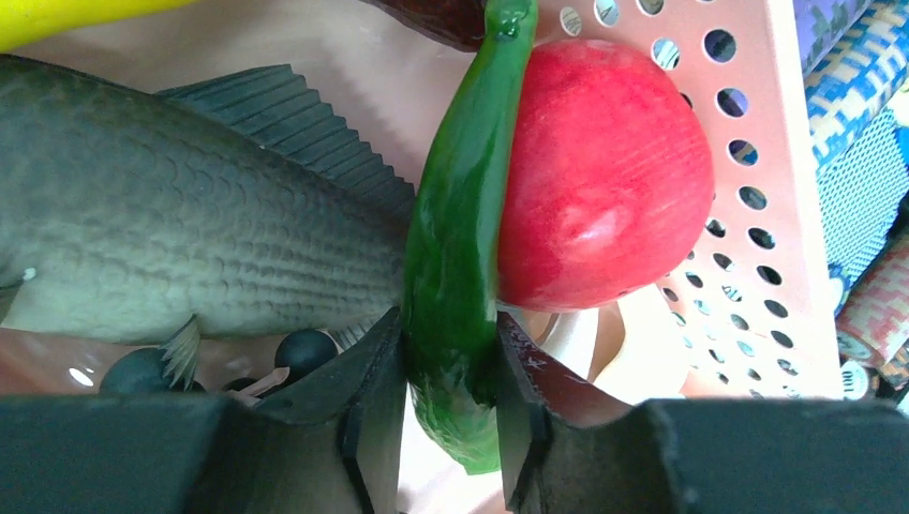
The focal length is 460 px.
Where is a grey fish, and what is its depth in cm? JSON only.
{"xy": [193, 215], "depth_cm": 10.5}
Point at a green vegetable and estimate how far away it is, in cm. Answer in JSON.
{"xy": [457, 247], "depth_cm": 10.4}
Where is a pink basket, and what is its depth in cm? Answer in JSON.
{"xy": [772, 215], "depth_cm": 12.7}
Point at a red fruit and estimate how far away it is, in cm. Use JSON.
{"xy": [606, 177], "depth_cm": 10.3}
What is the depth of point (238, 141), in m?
0.114
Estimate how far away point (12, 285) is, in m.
0.092
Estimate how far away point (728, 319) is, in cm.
17.5
